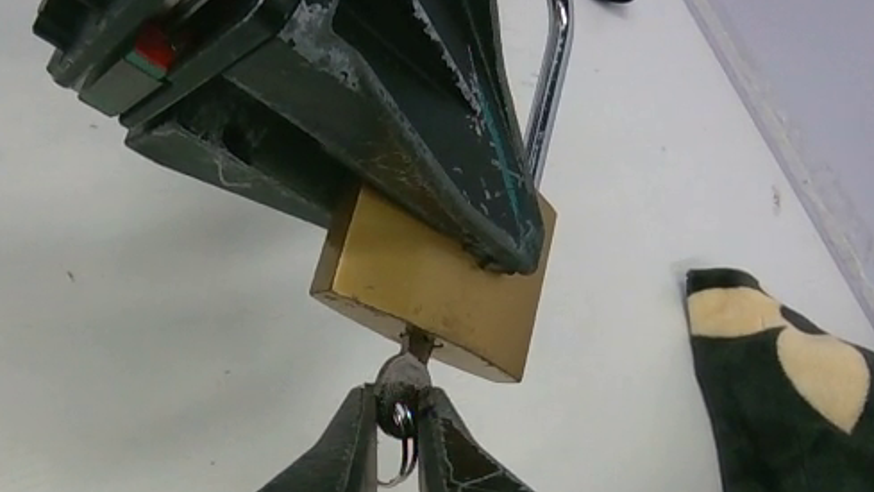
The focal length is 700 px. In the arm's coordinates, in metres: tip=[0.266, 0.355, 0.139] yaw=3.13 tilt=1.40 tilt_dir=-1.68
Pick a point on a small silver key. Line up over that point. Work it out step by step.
Small silver key: pixel (404, 378)
Spot straight below the gripper: (398, 399)
Gap right in the image ≈ -0.005 m
Gap up in the image ≈ 0.000 m
Image right, in the arm's axes = (cos(yaw), sin(yaw)) = (cos(3.13), sin(3.13)) = (-1.000, 0.012)
Image up, in the arm's axes = (-sin(yaw), cos(yaw)) = (-0.012, -1.000)
Move = gap right × image right + gap up × image up = -0.005 × (-1.000, 0.012) + 0.000 × (-0.012, -1.000) = (0.005, 0.000) m
Goal = tip + move = (0.266, 0.355) + (0.005, 0.000) = (0.271, 0.355) m
Distance to move = √(0.005² + 0.000²) = 0.005 m
Lined up to begin with (within 0.02 m)? 0.005 < 0.02, so yes
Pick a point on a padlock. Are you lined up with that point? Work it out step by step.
Padlock: pixel (437, 288)
Spot straight below the gripper: (398, 399)
Gap right in the image ≈ -0.002 m
Gap up in the image ≈ 0.017 m
Image right, in the arm's axes = (cos(yaw), sin(yaw)) = (cos(3.13), sin(3.13)) = (-1.000, 0.012)
Image up, in the arm's axes = (-sin(yaw), cos(yaw)) = (-0.012, -1.000)
Move = gap right × image right + gap up × image up = -0.002 × (-1.000, 0.012) + 0.017 × (-0.012, -1.000) = (0.002, -0.017) m
Goal = tip + move = (0.266, 0.355) + (0.002, -0.017) = (0.268, 0.338) m
Distance to move = √(0.002² + (-0.017)²) = 0.017 m
Lined up (within 0.02 m)? 0.017 < 0.02, so yes
